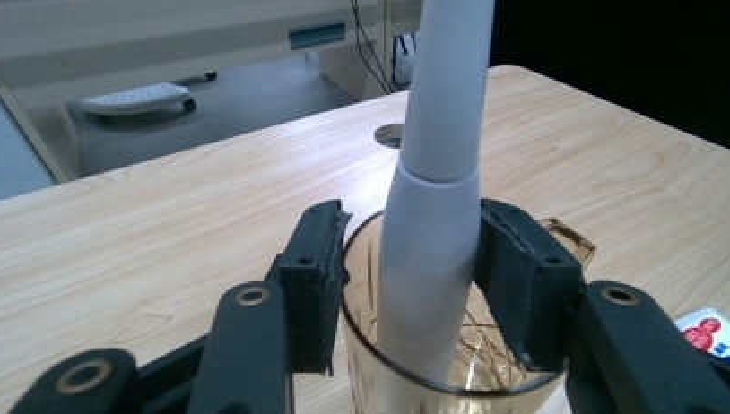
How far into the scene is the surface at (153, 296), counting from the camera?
About 23.7 centimeters.
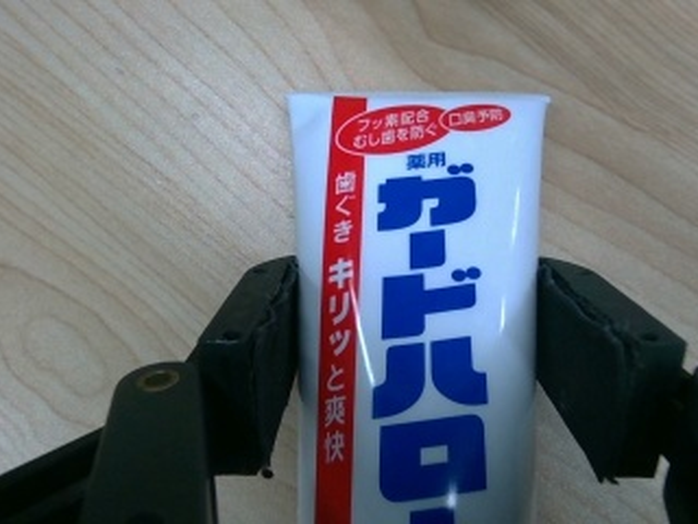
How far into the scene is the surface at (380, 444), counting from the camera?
About 7.9 centimeters.
